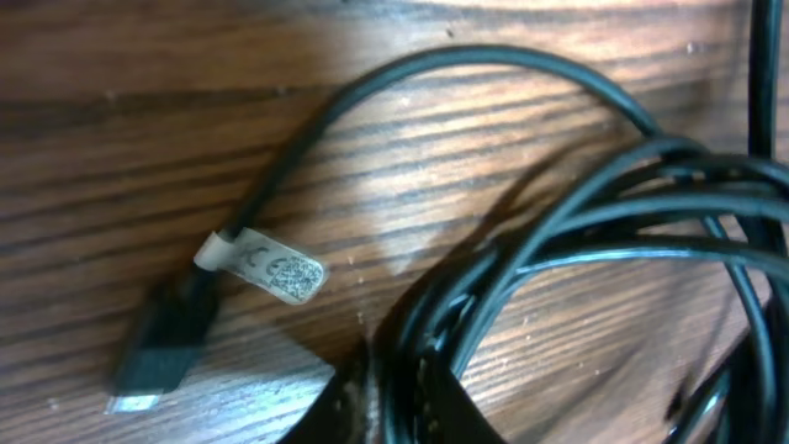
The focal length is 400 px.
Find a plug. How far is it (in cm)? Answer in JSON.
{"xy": [163, 349], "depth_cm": 7.0}
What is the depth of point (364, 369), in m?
0.09
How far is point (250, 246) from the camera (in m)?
0.07
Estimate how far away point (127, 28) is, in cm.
5.1
